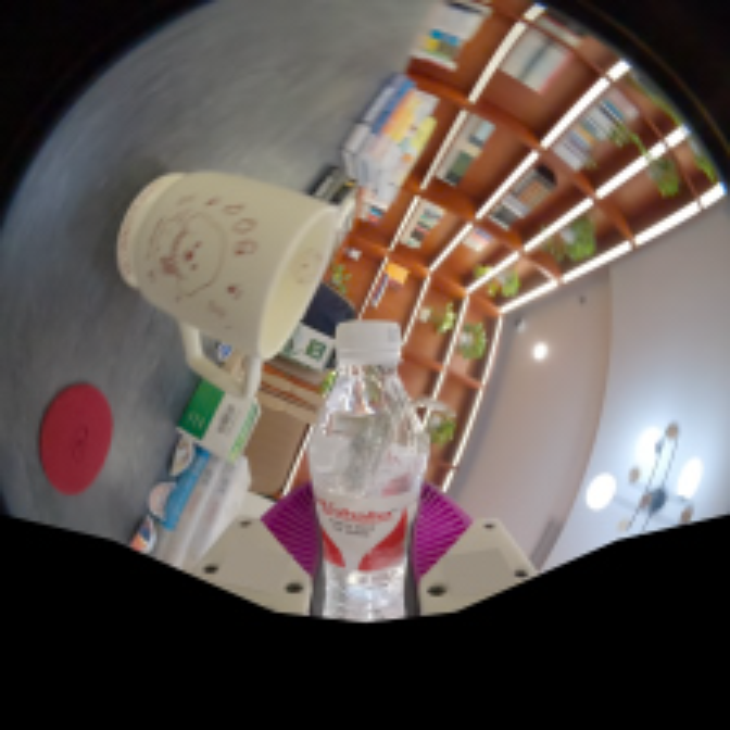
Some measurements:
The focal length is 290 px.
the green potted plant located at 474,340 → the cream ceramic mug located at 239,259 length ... 253.5 centimeters.
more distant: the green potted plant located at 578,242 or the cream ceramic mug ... The green potted plant.
